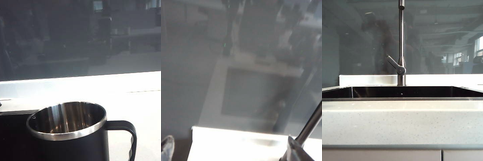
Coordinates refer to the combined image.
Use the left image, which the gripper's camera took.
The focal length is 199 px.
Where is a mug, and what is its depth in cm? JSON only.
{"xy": [72, 154], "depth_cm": 18.9}
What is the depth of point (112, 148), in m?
0.346
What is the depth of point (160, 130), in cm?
39.5
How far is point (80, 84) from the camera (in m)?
0.611
